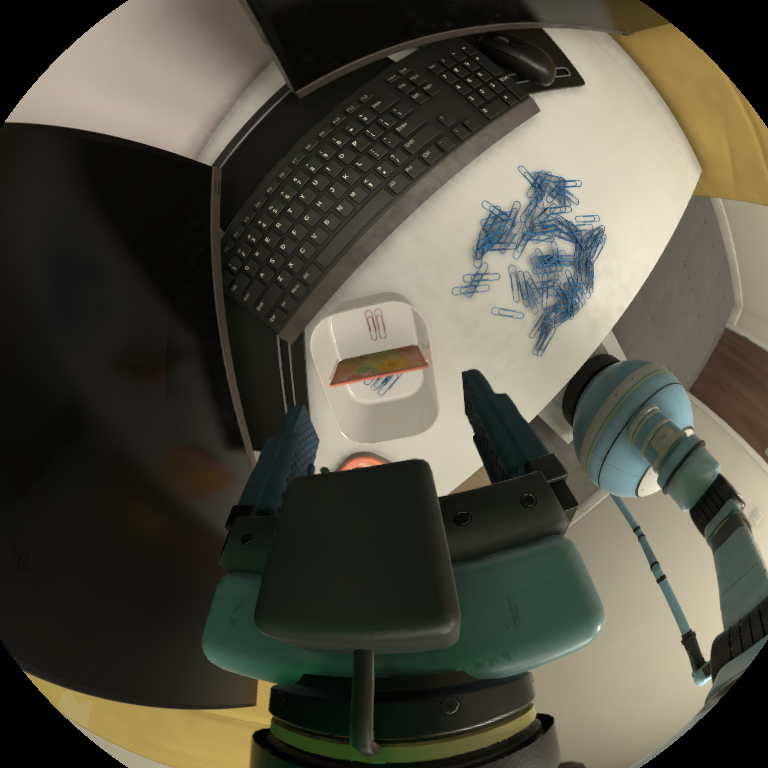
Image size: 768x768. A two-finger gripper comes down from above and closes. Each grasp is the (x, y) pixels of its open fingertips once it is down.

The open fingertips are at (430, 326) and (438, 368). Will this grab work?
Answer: No

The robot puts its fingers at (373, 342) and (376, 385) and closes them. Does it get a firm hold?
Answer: Yes

